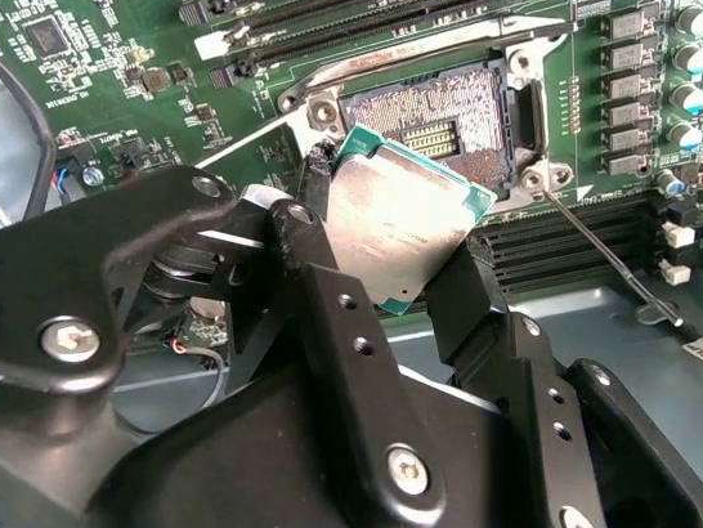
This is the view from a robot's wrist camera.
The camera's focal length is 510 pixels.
(1) The spot at pixel (559, 465) closer than the cpu at (402, 201)?
A. No B. Yes
Solution: B
(2) Depth to the spot at pixel (362, 161), please.
A. 19.3 centimeters B. 13.6 centimeters
Solution: B
(3) How far is the spot at pixel (595, 240) from me, looking through this camera?
A. 9.3 centimeters B. 17.6 centimeters
Solution: B
(4) How far is the spot at pixel (652, 189) from where the picture was taken?
A. 14.1 centimeters B. 20.4 centimeters
Solution: B
(5) Is the spot at pixel (684, 358) more remote from the camera than the spot at pixel (434, 426)?
A. Yes B. No
Solution: A
(6) At what distance from the camera does the spot at pixel (674, 286) appear?
A. 10.3 centimeters B. 49.0 centimeters C. 4.7 centimeters D. 22.5 centimeters
Solution: D
(7) How far apart, point to point, are the cpu at (402, 201) and the spot at pixel (674, 286)?
A. 10.0 centimeters B. 15.7 centimeters
Solution: B
